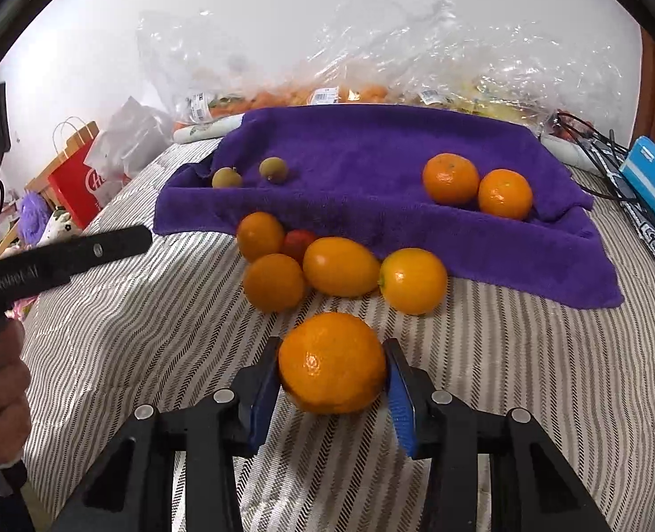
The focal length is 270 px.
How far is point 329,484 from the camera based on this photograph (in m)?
0.087

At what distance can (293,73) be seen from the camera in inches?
14.84

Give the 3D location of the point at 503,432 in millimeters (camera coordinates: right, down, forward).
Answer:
(53, 49, 58)

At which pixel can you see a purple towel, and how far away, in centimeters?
(372, 159), 24.8 centimeters

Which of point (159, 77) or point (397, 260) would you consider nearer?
point (397, 260)

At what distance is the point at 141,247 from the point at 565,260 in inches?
9.58

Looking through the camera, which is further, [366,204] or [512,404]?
[366,204]

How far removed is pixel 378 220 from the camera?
150 millimetres

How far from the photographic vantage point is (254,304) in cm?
14.1

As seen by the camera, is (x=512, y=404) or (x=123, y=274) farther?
(x=123, y=274)

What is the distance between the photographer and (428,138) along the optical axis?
268 mm

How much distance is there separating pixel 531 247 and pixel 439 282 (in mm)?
61

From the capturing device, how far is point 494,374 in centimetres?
10.8

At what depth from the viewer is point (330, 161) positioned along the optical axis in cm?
25.5

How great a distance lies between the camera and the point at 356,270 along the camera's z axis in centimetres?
13.7

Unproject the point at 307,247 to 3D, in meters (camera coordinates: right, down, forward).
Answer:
(-0.011, -0.010, 0.149)

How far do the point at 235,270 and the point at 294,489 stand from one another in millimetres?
139

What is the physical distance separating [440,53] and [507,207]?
0.993 ft
